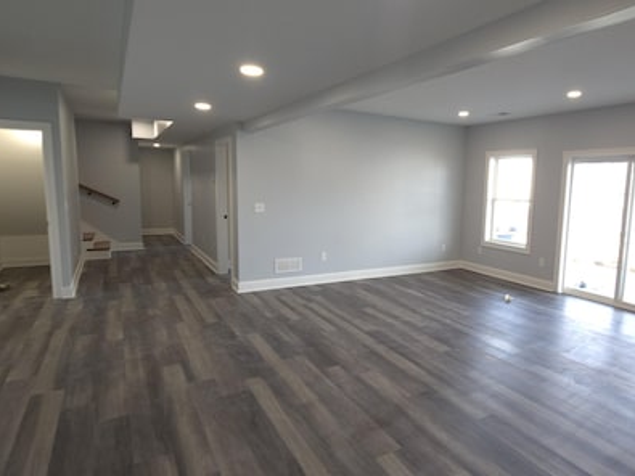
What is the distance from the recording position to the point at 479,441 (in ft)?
7.79

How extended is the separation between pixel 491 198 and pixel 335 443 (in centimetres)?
539

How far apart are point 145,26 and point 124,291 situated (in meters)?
4.42

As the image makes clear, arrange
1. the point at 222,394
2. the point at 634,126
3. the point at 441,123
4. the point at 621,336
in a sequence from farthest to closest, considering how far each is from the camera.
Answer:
the point at 441,123
the point at 634,126
the point at 621,336
the point at 222,394

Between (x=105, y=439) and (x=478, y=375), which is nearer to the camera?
(x=105, y=439)

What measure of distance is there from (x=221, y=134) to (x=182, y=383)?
422cm

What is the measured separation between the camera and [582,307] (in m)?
4.86

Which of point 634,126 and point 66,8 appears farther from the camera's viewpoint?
point 634,126

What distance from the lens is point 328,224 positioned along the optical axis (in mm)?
6284

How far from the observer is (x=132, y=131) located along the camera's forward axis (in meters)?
8.47

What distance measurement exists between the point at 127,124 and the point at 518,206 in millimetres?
7717

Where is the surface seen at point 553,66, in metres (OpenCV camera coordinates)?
(1.95, -1.42, 3.28)

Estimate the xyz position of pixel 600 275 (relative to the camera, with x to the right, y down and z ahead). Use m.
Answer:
(3.78, 0.51, 5.21)

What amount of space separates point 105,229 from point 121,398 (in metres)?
7.07

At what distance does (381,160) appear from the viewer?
646 centimetres

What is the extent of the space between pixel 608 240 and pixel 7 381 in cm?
628

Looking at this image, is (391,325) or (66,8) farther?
(391,325)

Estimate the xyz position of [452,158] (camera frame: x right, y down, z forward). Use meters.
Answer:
(2.31, -1.35, 7.02)

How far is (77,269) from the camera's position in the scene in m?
6.91

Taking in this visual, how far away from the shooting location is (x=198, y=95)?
4.17 m

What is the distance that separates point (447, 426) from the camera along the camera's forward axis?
8.32 feet

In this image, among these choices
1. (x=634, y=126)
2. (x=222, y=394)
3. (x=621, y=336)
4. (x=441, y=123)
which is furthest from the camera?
(x=441, y=123)

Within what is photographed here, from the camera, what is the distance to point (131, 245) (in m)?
9.68
